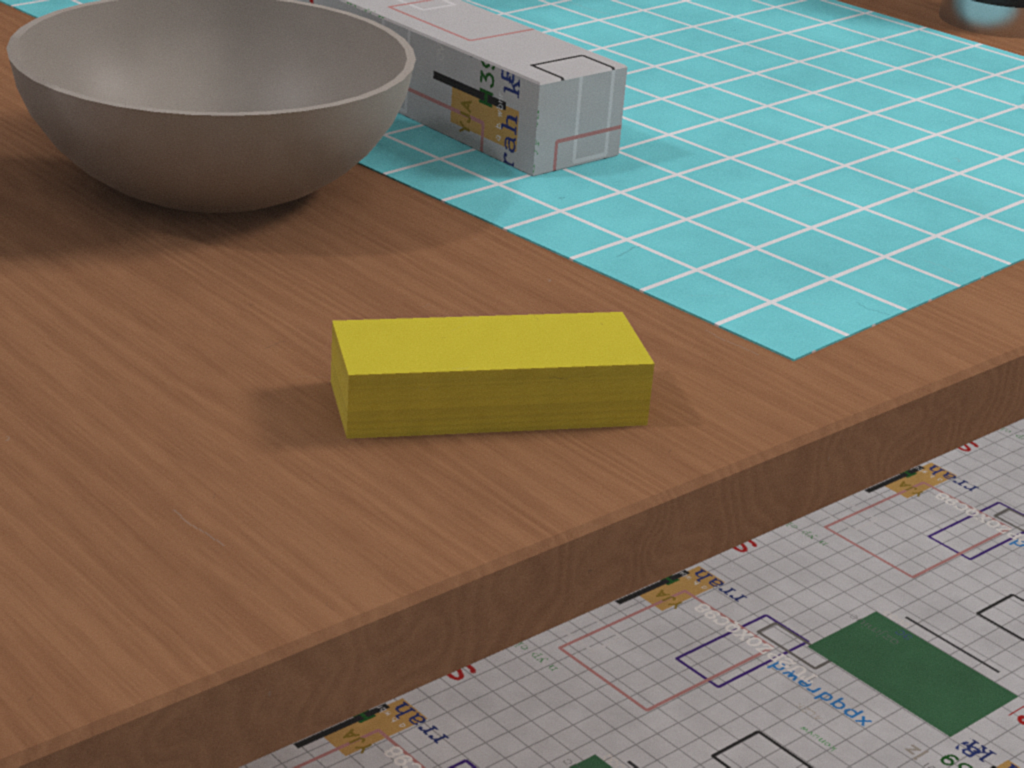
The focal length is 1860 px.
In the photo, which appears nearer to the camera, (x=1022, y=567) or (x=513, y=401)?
(x=513, y=401)

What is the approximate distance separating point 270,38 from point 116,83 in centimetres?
6.1

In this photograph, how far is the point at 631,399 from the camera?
51.9 centimetres

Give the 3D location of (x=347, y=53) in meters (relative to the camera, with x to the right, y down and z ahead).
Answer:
(-0.061, -0.123, 0.694)

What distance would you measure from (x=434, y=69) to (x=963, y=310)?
23.0 cm

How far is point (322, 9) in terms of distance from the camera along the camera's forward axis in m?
0.698

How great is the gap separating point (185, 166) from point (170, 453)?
13.8 cm

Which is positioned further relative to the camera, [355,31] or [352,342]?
[355,31]

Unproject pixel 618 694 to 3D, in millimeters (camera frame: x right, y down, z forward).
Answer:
(84, 246, 1471)

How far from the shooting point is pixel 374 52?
0.683 meters

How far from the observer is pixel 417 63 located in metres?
0.725

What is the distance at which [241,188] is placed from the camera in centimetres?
61.0

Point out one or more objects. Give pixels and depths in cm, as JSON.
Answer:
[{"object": "bowl", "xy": [211, 77], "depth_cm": 70.6}, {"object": "block", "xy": [489, 374], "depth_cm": 50.6}]

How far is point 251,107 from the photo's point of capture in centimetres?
70.3

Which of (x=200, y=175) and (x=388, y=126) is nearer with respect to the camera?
(x=200, y=175)

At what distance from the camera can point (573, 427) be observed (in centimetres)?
51.9

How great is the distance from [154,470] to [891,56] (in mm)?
496

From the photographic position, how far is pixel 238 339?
21.84 inches
